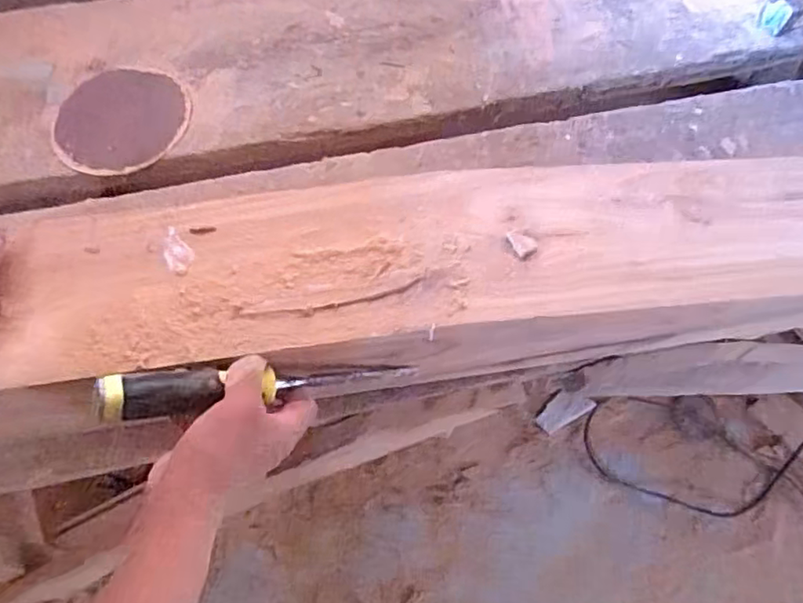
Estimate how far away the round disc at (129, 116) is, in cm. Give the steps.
Edge pixels: (53, 122), (189, 121)
Actual size: about 17.4 cm
Size in pixels = sqrt((189 - 53)^2 + (122 - 121)^2) = 136 px
Focal length: about 610 px
Depth = focal length * actual size / size in pixels = 610 * 17.4 / 136 = 78.0 cm
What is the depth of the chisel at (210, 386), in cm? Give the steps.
Edge pixels: (92, 398), (402, 371)
Actual size: about 24.7 cm
Size in pixels = sqrt((402 - 92)^2 + (398 - 371)^2) = 311 px
Depth = focal length * actual size / size in pixels = 610 * 24.7 / 311 = 48.4 cm
